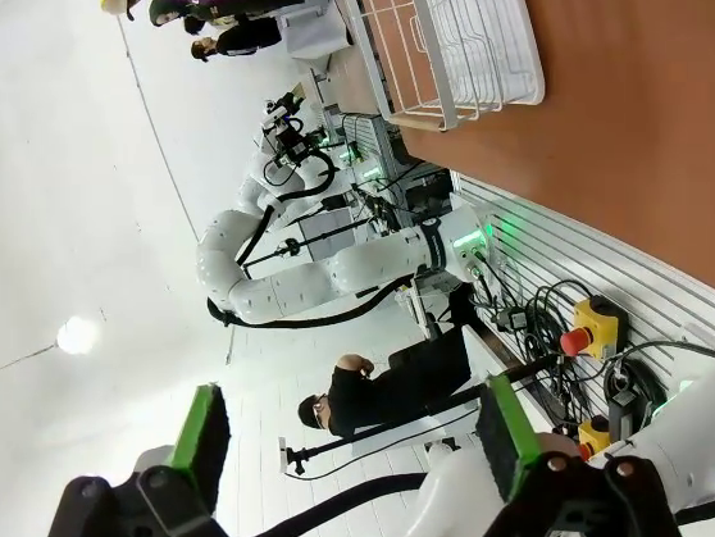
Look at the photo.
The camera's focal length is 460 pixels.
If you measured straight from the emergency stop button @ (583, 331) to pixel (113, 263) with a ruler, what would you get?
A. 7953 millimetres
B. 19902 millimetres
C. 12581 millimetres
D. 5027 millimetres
D.
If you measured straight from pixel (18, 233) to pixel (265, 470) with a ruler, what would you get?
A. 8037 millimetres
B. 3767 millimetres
B.
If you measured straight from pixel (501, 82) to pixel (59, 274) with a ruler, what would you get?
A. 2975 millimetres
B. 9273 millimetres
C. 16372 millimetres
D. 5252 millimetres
D.
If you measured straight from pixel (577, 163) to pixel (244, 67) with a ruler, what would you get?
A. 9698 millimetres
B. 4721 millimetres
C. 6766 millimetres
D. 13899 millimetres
B.
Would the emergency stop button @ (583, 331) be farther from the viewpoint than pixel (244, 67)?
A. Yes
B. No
B.
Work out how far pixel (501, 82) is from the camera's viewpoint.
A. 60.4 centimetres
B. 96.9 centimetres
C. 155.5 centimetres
A.
